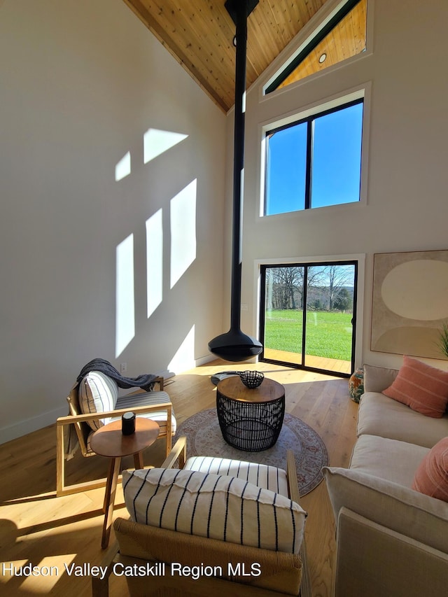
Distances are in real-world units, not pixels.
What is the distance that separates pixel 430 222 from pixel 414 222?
19cm

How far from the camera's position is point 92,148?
310 centimetres

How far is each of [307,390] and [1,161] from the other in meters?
4.59

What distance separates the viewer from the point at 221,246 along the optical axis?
18.1 ft

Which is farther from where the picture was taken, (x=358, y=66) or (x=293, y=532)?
(x=358, y=66)

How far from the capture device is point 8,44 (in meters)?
2.42

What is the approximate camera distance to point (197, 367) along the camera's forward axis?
15.9ft

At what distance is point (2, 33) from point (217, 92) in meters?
3.66

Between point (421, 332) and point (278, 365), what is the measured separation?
2388mm

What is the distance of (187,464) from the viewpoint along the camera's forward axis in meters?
1.56

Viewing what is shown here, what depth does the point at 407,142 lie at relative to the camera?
12.3ft

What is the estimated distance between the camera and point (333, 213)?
4363mm

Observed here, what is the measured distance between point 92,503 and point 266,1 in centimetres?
680

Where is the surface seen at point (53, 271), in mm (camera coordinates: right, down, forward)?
(-1914, -307, 2793)

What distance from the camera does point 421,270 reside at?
3623 millimetres

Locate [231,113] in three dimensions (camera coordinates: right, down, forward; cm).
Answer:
(16, -406, 546)

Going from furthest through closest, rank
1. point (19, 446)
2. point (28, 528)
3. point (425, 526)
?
point (19, 446) → point (28, 528) → point (425, 526)

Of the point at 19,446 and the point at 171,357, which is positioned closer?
the point at 19,446

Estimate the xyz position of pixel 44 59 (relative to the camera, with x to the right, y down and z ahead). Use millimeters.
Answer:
(-1919, -2551, 2658)

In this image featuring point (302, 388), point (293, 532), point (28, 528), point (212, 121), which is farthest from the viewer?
point (212, 121)

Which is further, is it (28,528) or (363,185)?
(363,185)

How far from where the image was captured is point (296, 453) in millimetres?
2342

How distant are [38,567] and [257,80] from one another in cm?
712
